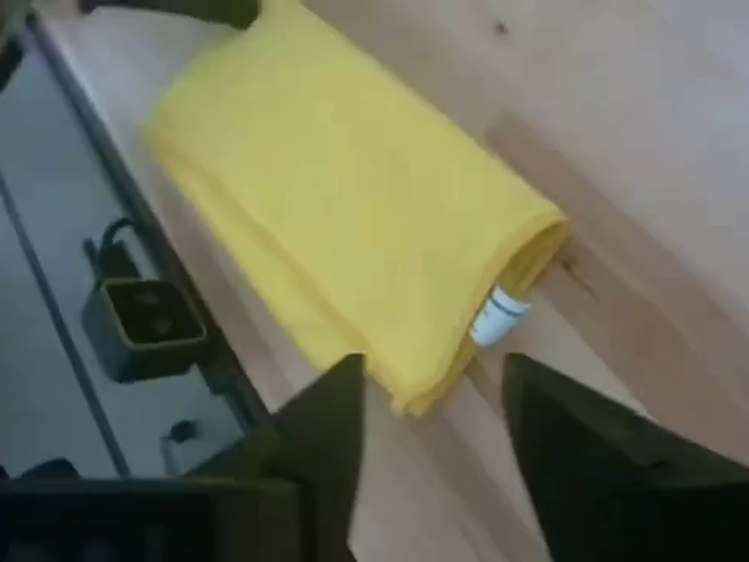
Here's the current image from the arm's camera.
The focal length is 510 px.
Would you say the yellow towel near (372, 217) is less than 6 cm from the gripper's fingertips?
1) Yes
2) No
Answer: 2
